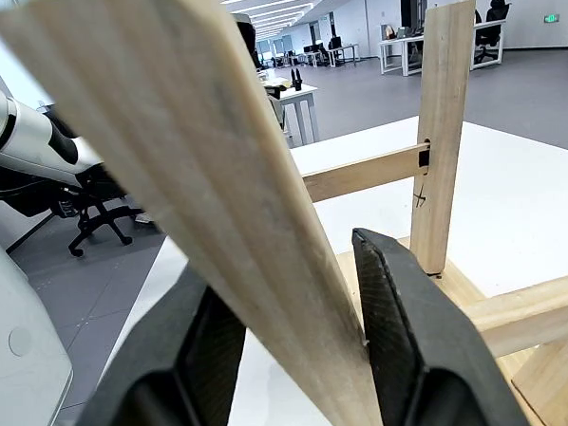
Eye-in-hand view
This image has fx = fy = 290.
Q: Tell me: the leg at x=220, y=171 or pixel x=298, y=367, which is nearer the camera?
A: The leg at x=220, y=171 is closer.
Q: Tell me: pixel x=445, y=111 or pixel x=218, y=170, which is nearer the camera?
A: Pixel x=218, y=170 is closer.
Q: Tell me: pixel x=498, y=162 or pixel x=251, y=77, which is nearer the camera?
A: Pixel x=251, y=77 is closer.
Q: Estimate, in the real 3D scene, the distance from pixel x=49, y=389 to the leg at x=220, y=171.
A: My estimate is 28.7 cm.
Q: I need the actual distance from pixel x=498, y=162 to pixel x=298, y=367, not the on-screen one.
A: Just about 54.9 cm.
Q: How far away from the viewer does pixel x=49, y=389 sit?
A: Roughly 23.0 cm from the viewpoint.
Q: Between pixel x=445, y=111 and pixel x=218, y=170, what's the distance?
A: I get 20.1 cm.
